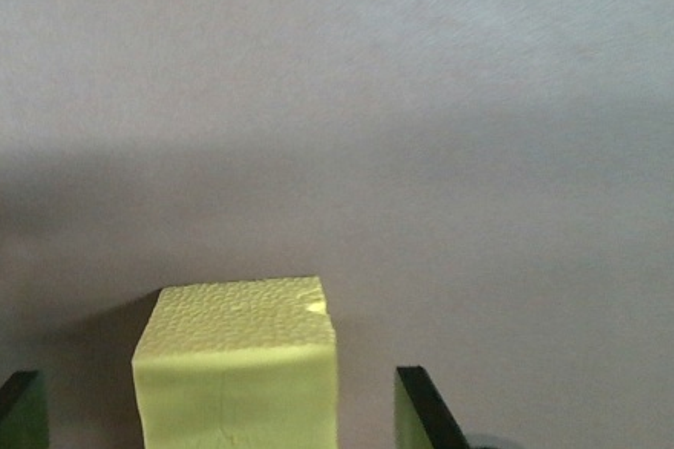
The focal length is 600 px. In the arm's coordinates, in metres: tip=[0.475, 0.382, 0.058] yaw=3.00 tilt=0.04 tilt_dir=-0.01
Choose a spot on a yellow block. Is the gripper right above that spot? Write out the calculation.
Yellow block: pixel (235, 357)
Spot straight below the gripper: (221, 375)
Error right in the picture ≈ 0.004 m
Error up in the picture ≈ 0.005 m
Picture right, in the arm's axes = (cos(yaw), sin(yaw)) = (cos(3.00), sin(3.00)) = (-0.990, 0.141)
Picture up, in the arm's axes = (-sin(yaw), cos(yaw)) = (-0.141, -0.990)
Move = error right × picture right + error up × picture up = 0.004 × (-0.990, 0.141) + 0.005 × (-0.141, -0.990) = (-0.005, -0.004) m
New position = tip + move = (0.475, 0.382) + (-0.005, -0.004) = (0.470, 0.378) m
Length of the move = √((-0.005)² + (-0.004)²) = 0.006 m
Lined up (within 0.02 m)? 0.006 < 0.02, so yes
